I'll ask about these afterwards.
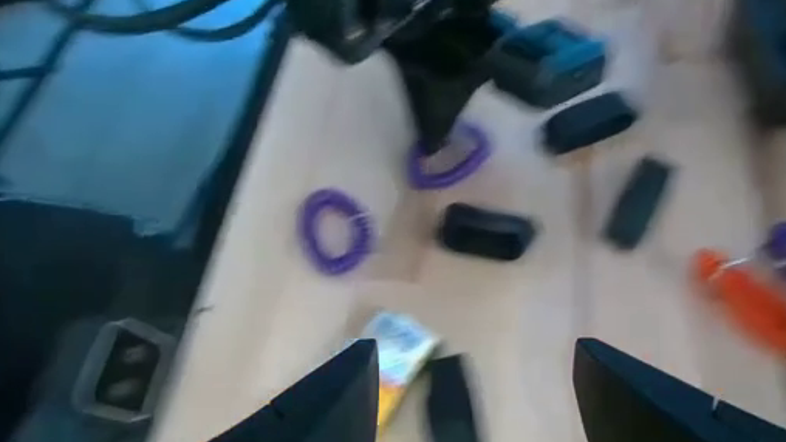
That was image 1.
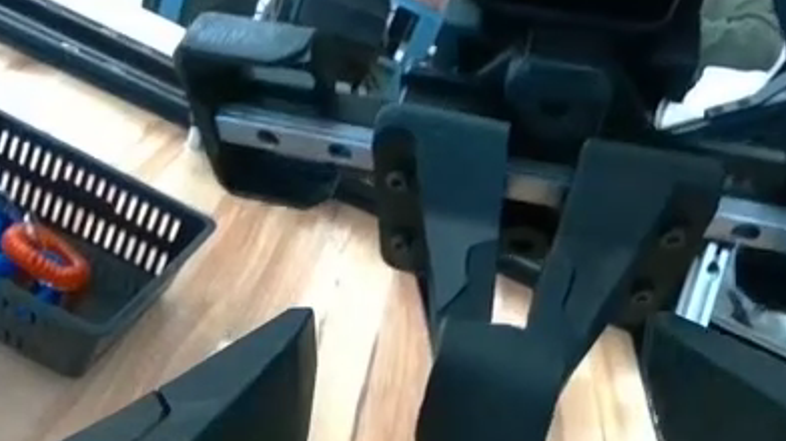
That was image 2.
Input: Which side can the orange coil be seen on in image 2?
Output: left
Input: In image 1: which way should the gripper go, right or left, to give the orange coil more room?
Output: left
